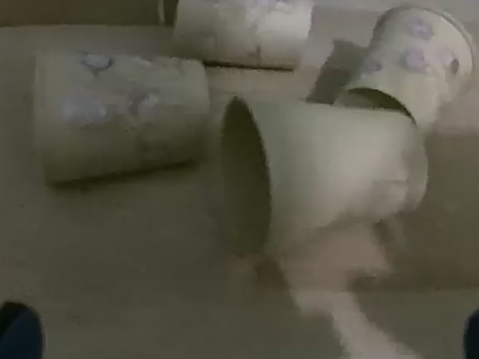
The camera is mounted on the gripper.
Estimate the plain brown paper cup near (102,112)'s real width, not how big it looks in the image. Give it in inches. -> approx. 2.3 in
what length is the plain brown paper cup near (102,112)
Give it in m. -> approx. 0.084 m
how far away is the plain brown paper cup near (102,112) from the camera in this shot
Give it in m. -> approx. 0.225 m
